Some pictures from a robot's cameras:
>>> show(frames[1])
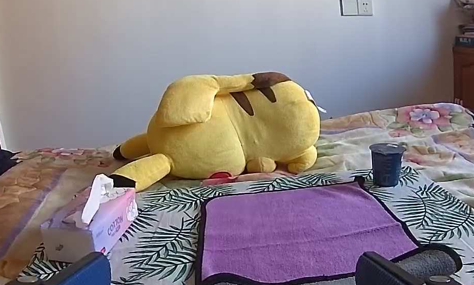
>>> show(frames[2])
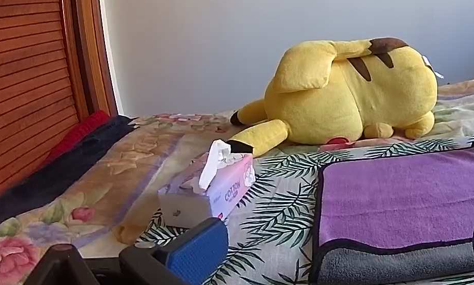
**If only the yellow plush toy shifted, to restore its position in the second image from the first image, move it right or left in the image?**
right

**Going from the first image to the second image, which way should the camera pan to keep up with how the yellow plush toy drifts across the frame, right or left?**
right

